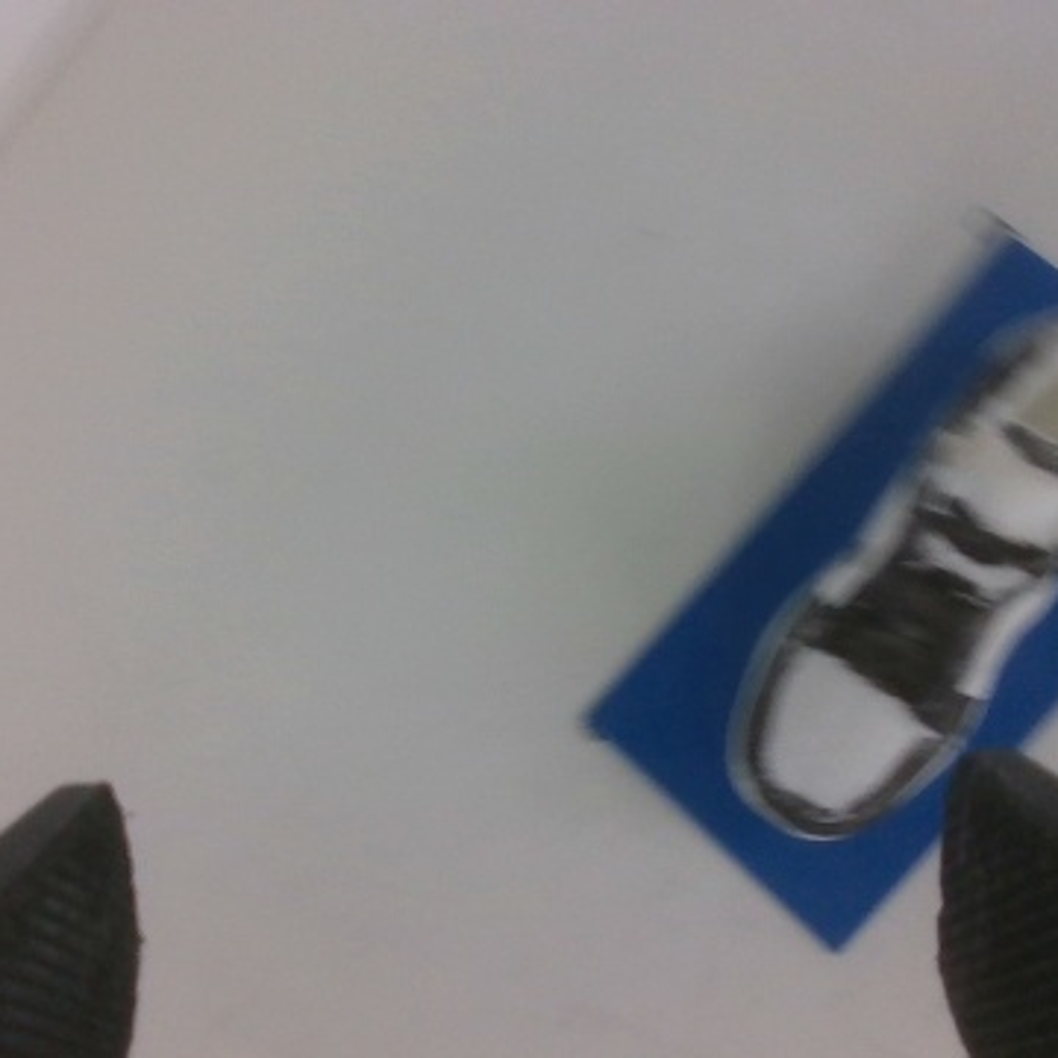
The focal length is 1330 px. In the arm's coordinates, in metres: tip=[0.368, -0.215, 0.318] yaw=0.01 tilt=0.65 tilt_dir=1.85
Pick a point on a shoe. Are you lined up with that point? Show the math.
Shoe: at (933, 574)
Going straight down, the gripper lands at: (735, 849)
Error right in the picture ≈ 0.057 m
Error up in the picture ≈ 0.065 m
Picture right, in the arm's axes = (cos(yaw), sin(yaw)) = (cos(0.01), sin(0.01)) = (1.000, 0.010)
Picture up, in the arm's axes = (-sin(yaw), cos(yaw)) = (-0.010, 1.000)
Move = error right * picture right + error up * picture up = 0.057 * (1.000, 0.010) + 0.065 * (-0.010, 1.000) = (0.056, 0.066) m
Target = tip + move = (0.368, -0.215) + (0.056, 0.066) = (0.424, -0.149) m
Distance to move = sqrt(0.056^2 + 0.066^2) = 0.087 m
Lined up (within 0.02 m)? 0.087 >= 0.02, so no
